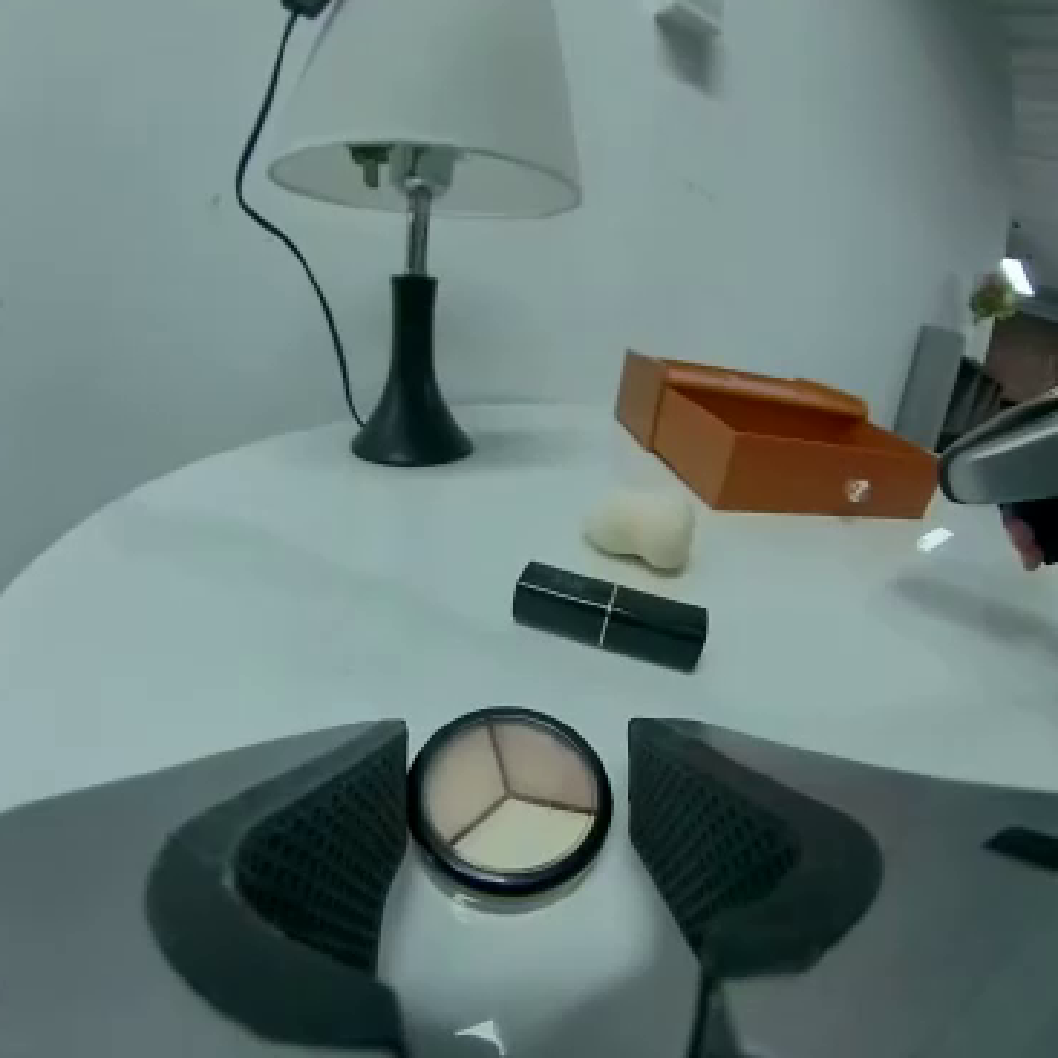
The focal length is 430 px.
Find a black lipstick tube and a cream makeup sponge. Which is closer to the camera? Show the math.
Black lipstick tube: pixel (612, 615), depth ≈ 15.7 cm
Cream makeup sponge: pixel (641, 526), depth ≈ 20.9 cm
Comparison: 15.7 < 20.9
Closer to the camera: black lipstick tube
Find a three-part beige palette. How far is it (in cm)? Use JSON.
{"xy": [511, 814], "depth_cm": 8.7}
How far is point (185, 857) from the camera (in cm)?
3.6
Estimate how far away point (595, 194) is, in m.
0.458
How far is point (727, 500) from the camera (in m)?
0.290
